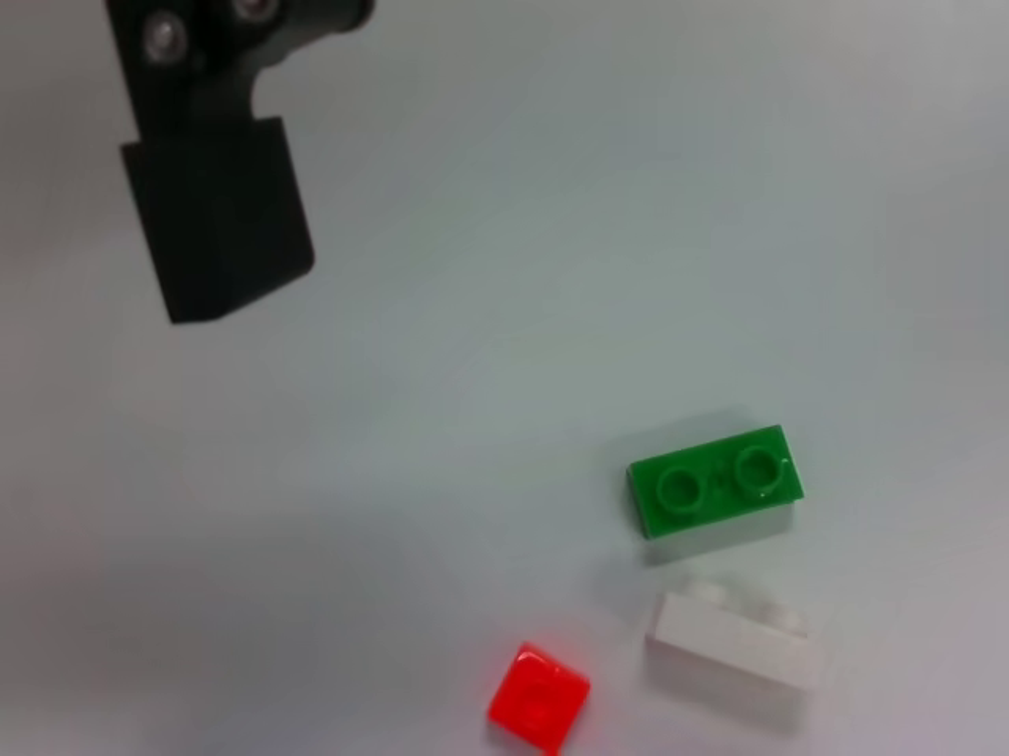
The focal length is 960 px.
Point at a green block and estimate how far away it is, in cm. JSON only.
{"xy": [727, 479], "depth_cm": 19.2}
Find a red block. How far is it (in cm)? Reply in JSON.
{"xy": [541, 696], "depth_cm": 18.7}
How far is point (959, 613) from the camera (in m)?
0.193
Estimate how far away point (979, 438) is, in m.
0.199
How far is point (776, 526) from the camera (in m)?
0.199
